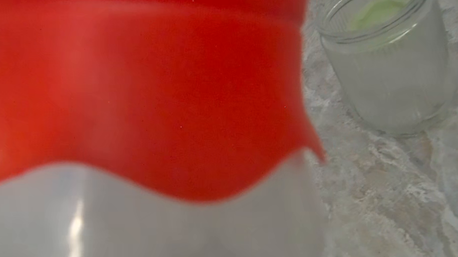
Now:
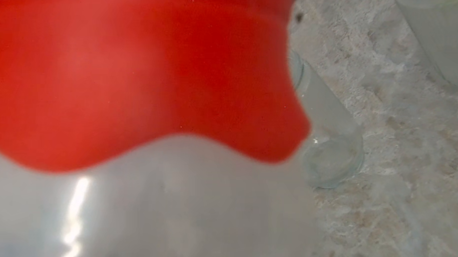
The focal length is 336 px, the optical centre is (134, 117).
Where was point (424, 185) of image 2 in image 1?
[339, 207]
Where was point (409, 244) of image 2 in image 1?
out of view
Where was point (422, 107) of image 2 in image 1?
[342, 138]
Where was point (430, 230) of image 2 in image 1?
[341, 247]
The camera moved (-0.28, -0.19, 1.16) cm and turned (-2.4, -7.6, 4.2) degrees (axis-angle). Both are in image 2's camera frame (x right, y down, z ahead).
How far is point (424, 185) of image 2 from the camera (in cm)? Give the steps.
Match in image 1: (339, 207)
Lens distortion: small, but non-square pixels can throw off triangulation
Depth by eye ≈ 28.0 cm
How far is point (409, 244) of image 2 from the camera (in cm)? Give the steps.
Match in image 1: out of view, so can't triangulate
Depth by eye ≈ 26.6 cm
